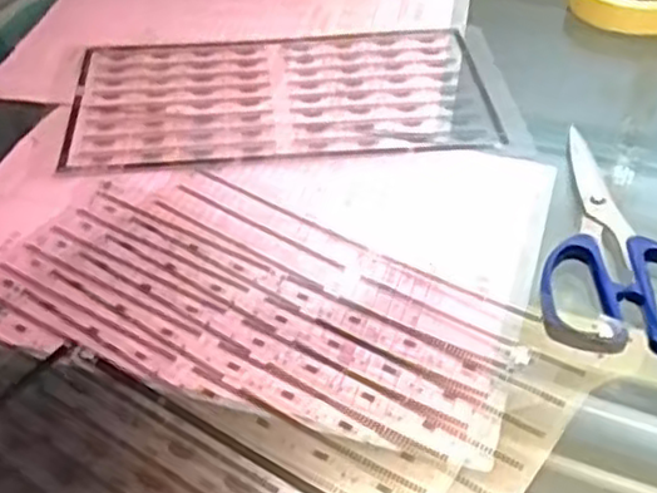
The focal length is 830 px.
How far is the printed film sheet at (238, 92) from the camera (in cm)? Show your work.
Edges: (77, 109), (456, 87)
Actual span ~ 24.0 cm
Span in pixels = sqrt((456 - 77)**2 + (109 - 87)**2) = 380 px
Depth = focal length * actual span / span in pixels = 830 * 24.0 / 380 = 52.4 cm
